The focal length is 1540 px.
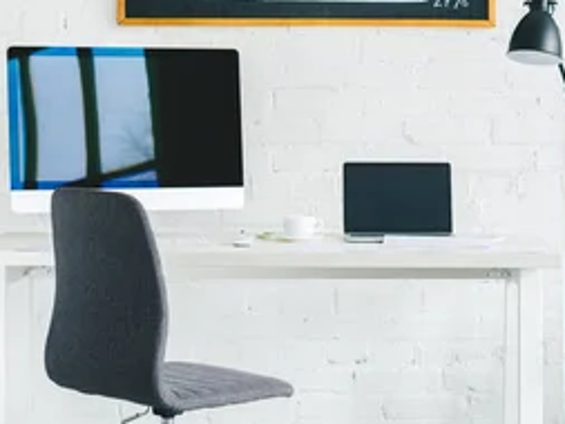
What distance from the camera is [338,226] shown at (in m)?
4.21

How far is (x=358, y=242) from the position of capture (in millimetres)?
3718

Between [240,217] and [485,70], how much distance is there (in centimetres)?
78

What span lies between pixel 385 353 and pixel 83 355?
125cm

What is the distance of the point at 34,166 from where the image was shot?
150 inches

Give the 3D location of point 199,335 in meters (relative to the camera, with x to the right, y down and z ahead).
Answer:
(-0.23, 0.34, 4.26)

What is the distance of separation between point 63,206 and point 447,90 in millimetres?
1352

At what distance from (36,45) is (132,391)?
1.20 m

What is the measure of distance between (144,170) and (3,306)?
521 millimetres

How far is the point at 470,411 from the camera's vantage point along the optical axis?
13.9ft

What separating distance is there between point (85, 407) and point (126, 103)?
0.92m

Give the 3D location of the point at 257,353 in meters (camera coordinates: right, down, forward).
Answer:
(-0.07, 0.39, 4.26)

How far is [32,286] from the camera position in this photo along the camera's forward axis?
13.6ft

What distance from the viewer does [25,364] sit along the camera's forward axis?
4.14 m

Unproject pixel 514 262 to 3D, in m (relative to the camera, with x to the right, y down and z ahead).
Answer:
(0.52, 0.11, 3.45)

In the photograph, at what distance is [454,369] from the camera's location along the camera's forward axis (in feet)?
13.9

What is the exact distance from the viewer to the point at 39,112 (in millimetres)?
3797

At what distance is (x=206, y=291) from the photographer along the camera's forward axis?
4257mm
